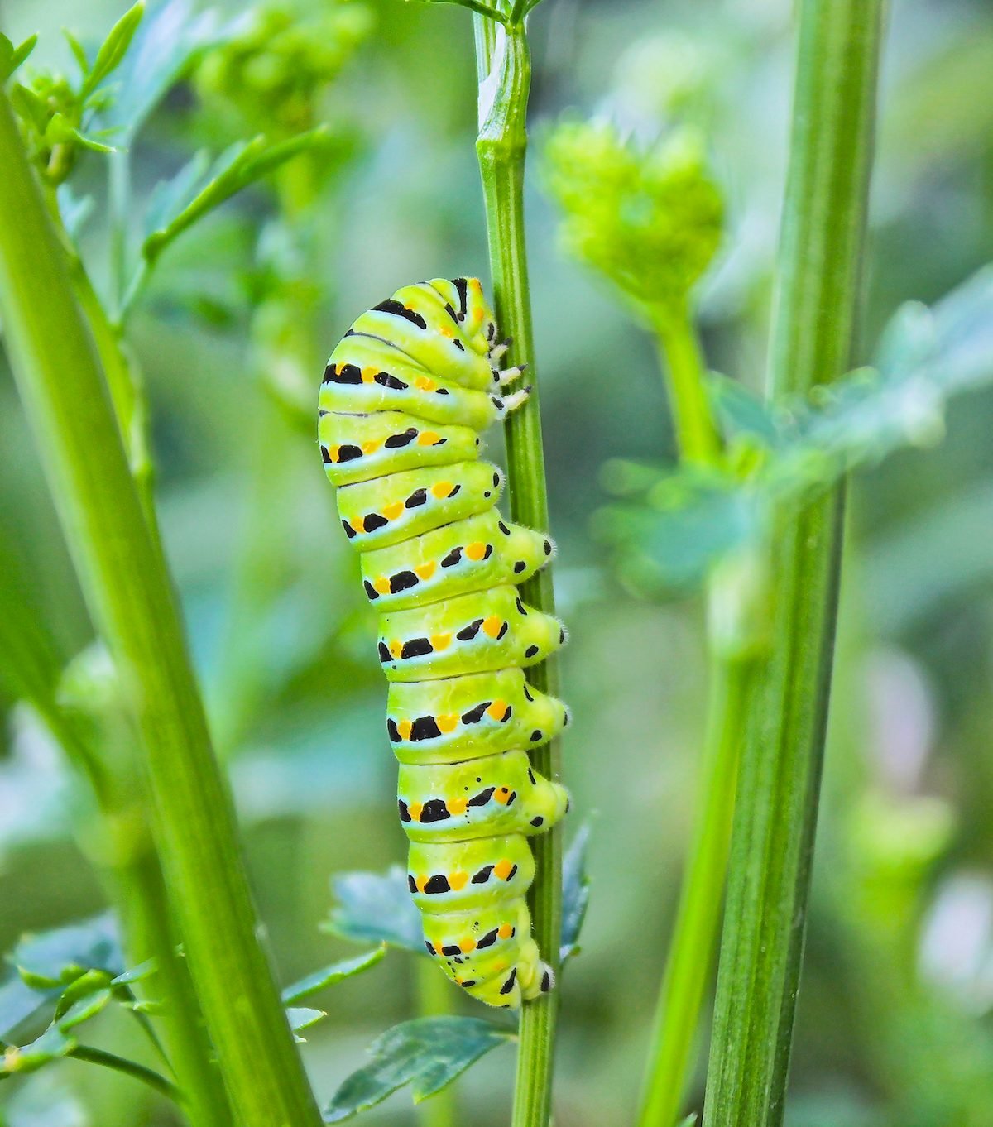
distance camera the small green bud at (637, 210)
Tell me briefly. From the viewpoint of this photo, the small green bud at (637, 210) is 13.1 cm away.
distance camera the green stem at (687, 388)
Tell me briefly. From the viewpoint of this photo, the green stem at (687, 388) is 12.9 cm away.
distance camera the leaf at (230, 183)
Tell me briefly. From the viewpoint of this photo, the leaf at (230, 183) is 11.9 cm away.
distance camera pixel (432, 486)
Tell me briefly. From the viewpoint of this photo, pixel (432, 486) is 13.6 cm away.
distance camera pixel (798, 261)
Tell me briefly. From the viewpoint of this photo, pixel (798, 261) is 10.4 cm away.
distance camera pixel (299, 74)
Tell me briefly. From the viewpoint of this photo, pixel (299, 74) is 16.1 cm away.
